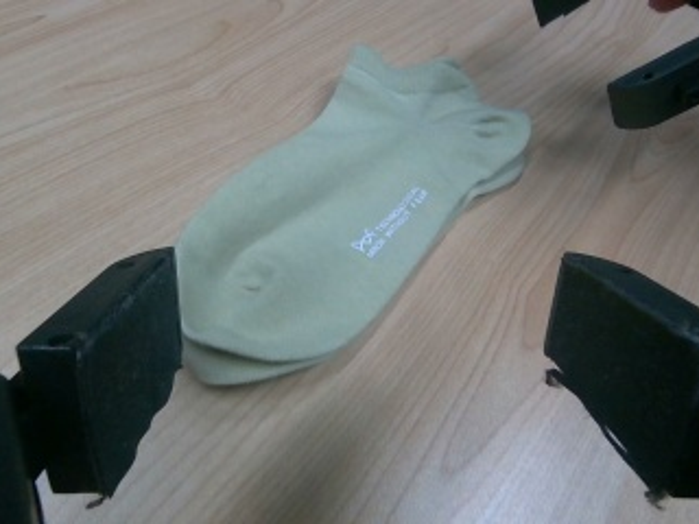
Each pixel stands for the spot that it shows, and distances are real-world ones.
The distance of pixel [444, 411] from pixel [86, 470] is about 120 millimeters.
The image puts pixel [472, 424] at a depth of 160 millimeters.
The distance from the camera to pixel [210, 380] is 147 millimeters.
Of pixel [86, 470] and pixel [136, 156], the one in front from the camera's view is pixel [86, 470].
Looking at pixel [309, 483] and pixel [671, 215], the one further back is pixel [671, 215].
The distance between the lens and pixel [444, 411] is 161 millimeters.
